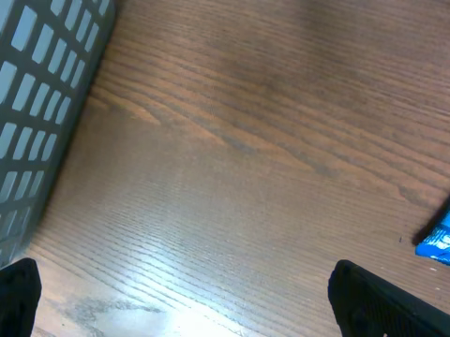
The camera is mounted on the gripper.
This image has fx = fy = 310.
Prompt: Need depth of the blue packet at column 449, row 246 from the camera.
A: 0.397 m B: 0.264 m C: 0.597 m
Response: B

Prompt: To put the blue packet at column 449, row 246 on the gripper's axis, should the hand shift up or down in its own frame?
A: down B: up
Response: A

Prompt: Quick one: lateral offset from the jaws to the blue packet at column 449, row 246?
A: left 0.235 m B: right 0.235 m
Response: B

